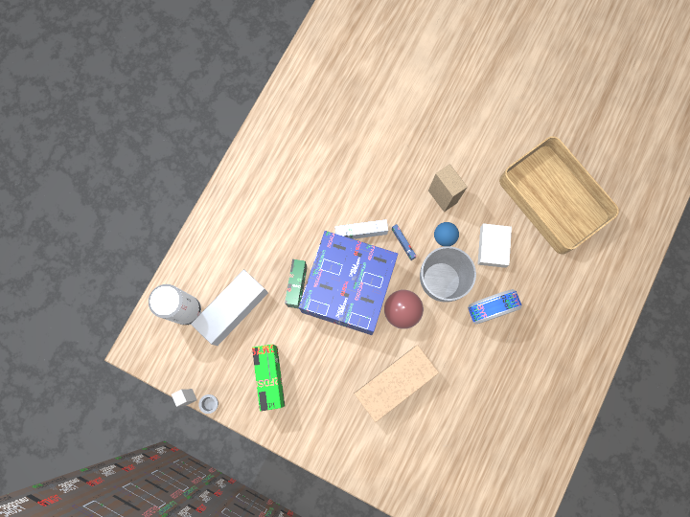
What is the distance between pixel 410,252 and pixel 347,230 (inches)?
4.6
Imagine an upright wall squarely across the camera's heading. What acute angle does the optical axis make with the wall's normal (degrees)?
79
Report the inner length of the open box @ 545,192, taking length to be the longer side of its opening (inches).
7.0
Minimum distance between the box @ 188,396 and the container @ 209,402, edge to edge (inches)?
0.3
